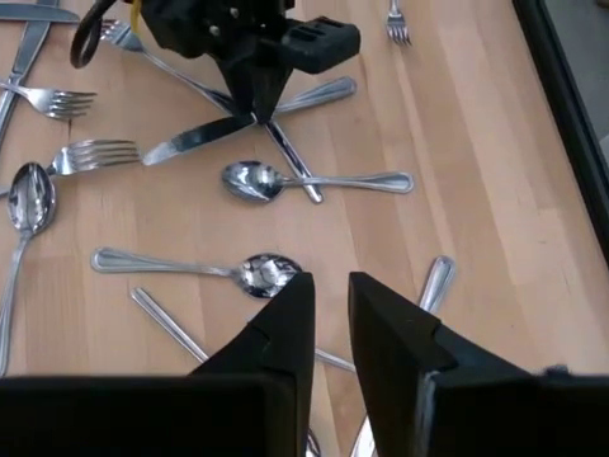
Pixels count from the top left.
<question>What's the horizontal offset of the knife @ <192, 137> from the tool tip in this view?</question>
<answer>10.3 cm left, approximately.</answer>
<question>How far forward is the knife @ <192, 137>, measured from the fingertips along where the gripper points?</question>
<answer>29.3 cm more.</answer>
